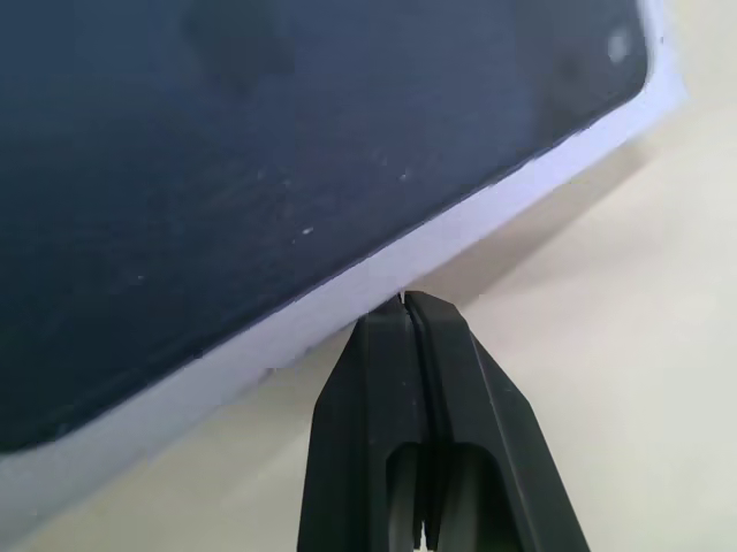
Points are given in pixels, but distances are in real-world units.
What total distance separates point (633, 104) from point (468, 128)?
0.051 meters

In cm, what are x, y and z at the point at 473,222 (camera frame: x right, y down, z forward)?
(2.2, -1.1, 9.1)

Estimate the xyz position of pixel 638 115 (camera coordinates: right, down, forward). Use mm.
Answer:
(69, -40, 112)

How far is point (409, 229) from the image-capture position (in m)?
0.085

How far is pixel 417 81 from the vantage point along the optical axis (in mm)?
88

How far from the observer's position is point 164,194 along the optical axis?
72 mm

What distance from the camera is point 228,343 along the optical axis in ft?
0.239

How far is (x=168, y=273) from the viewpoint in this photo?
7.2 cm

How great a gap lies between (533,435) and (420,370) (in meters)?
0.018

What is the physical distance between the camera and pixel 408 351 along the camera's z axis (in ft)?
0.236

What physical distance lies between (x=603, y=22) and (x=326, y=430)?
114 mm

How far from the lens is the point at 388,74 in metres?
0.086

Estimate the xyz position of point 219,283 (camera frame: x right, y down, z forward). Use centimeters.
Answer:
(-2.3, 0.1, 7.4)

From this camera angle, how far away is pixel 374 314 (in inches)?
2.99

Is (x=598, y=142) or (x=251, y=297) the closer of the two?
(x=251, y=297)

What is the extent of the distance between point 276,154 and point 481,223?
0.042m

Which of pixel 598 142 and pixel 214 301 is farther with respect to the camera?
pixel 598 142

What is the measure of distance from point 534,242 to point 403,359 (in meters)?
0.078

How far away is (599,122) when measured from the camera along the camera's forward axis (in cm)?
10.7

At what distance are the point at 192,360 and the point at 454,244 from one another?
0.052 m
